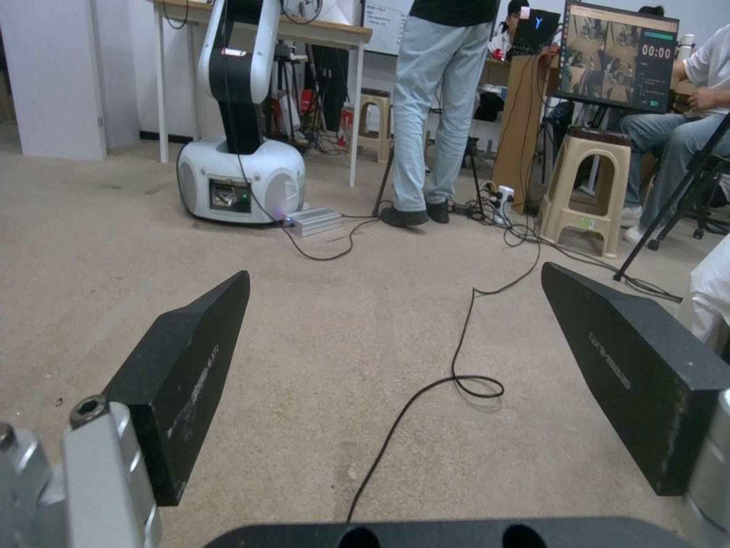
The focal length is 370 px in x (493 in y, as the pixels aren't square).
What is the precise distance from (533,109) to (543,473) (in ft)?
6.938

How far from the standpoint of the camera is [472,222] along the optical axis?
210.6 centimetres

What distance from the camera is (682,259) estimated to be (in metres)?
2.075

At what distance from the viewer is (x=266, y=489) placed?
641 mm

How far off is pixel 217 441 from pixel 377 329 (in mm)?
513

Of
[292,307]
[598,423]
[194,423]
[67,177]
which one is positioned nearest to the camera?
[194,423]

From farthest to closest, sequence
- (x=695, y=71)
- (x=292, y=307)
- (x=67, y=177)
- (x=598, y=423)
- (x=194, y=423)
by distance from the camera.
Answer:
(x=695, y=71)
(x=67, y=177)
(x=292, y=307)
(x=598, y=423)
(x=194, y=423)

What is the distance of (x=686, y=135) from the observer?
6.491ft

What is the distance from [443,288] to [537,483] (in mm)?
718

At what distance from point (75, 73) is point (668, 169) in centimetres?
332.9

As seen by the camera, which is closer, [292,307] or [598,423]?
[598,423]

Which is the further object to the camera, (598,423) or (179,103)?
(179,103)

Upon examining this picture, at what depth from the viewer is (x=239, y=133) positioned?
1632mm

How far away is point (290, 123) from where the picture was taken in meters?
3.336

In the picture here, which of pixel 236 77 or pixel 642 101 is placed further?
pixel 642 101

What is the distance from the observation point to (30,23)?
6.346ft

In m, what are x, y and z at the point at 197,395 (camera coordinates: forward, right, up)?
(0.096, -0.044, -0.024)

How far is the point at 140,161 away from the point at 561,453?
2.507 metres

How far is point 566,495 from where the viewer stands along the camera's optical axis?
0.687 m

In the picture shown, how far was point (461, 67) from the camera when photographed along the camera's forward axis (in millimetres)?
1887

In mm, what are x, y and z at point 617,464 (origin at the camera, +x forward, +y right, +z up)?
(764, 524, -297)

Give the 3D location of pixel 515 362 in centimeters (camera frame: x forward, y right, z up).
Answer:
(103.9, 42.1, -18.7)

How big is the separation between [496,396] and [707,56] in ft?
8.694
